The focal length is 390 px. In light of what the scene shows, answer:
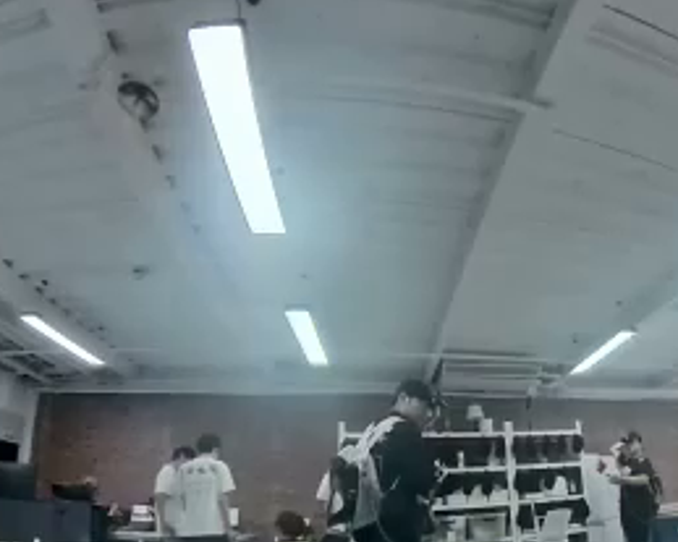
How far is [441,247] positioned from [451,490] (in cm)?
272.9

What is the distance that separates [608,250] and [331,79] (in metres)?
2.327

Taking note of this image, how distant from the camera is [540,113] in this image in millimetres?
1708

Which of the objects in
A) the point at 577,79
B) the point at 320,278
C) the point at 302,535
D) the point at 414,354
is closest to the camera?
the point at 577,79

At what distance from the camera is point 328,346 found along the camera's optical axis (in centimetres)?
482.0

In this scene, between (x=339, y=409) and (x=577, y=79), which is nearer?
(x=577, y=79)

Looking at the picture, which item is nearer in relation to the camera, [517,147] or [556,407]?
[517,147]

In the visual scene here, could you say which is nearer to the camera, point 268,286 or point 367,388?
point 268,286

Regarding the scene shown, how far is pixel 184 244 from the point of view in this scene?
322.0cm

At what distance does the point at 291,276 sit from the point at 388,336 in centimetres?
143.2

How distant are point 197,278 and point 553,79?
299.3 cm

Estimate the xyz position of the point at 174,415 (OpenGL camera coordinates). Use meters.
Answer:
(-2.187, -1.671, -5.111)

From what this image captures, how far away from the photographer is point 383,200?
2719 millimetres

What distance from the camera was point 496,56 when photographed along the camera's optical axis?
1775 mm

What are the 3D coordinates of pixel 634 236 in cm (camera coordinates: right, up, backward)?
(212.5, 40.2, -249.1)

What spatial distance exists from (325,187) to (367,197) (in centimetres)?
26.9

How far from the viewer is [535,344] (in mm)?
4265

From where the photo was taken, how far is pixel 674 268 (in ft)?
8.742

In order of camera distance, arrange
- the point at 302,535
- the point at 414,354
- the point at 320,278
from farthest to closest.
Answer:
the point at 414,354 → the point at 320,278 → the point at 302,535

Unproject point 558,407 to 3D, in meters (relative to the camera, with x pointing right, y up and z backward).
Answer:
(2.576, -1.565, -4.058)

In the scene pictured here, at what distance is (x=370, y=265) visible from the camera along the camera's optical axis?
3.350 metres

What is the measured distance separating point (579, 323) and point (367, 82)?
3.370 metres

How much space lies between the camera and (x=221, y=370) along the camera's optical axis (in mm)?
5288
